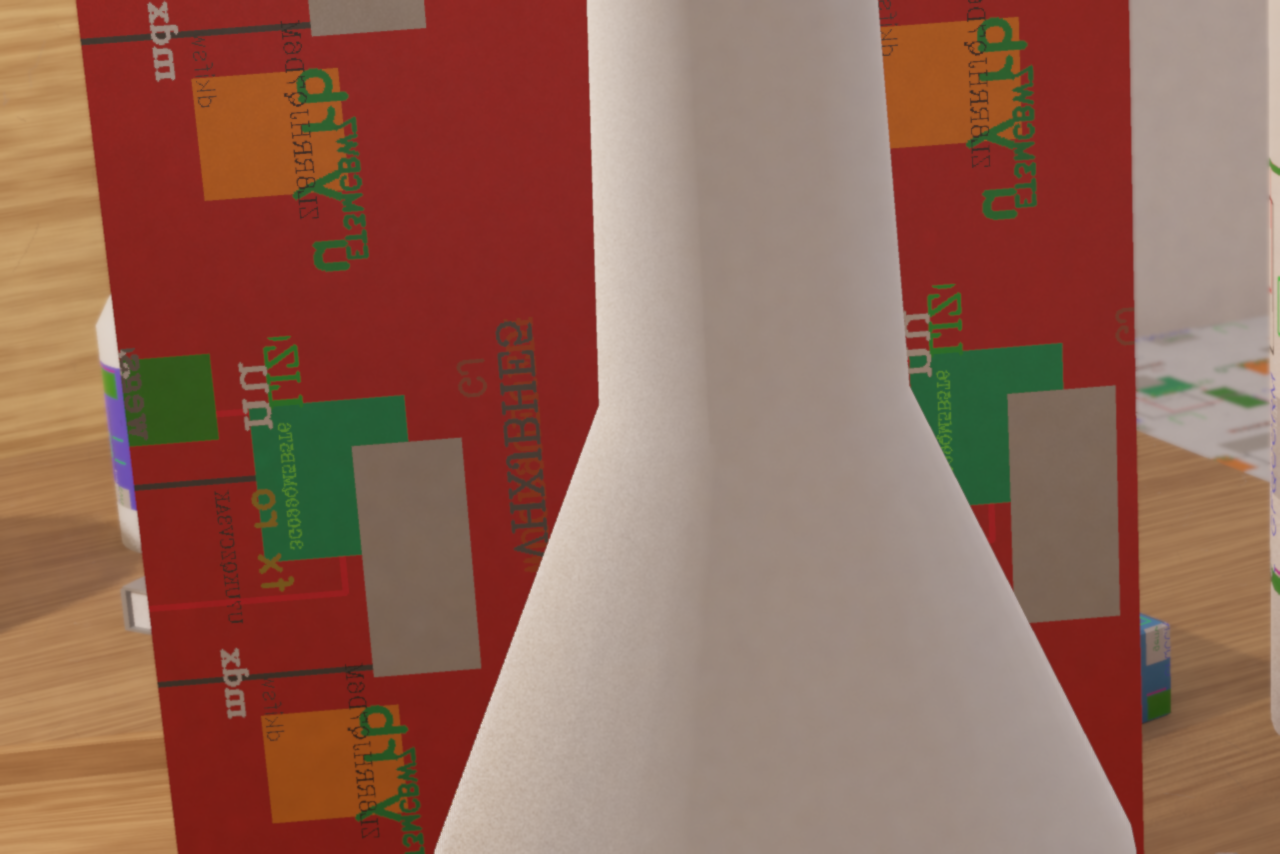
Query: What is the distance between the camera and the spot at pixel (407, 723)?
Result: Around 620 mm
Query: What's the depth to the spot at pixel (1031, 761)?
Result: Around 305 mm
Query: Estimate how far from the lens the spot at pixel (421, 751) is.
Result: Around 622 mm
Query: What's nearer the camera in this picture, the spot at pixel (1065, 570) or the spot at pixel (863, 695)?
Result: The spot at pixel (863, 695)
